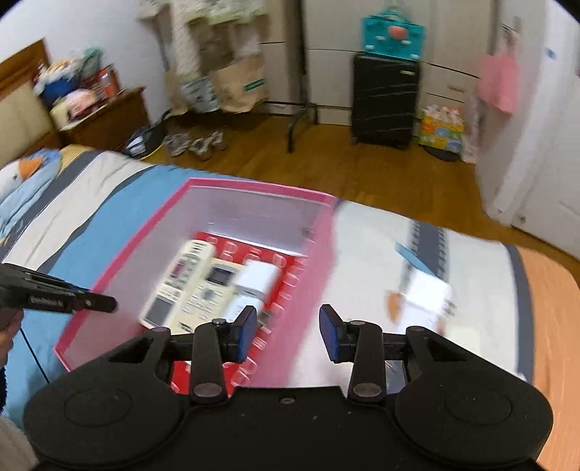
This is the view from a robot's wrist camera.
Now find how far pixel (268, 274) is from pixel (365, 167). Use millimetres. It comes to 1126 millimetres.
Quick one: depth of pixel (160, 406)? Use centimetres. Approximately 4.8 centimetres.
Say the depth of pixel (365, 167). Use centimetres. Roughly 126.3 centimetres from the viewpoint.
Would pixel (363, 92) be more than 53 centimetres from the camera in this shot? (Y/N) Y.
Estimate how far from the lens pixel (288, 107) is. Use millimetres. I'd say 1599 millimetres.
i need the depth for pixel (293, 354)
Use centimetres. I'd estimate 25.8 centimetres.
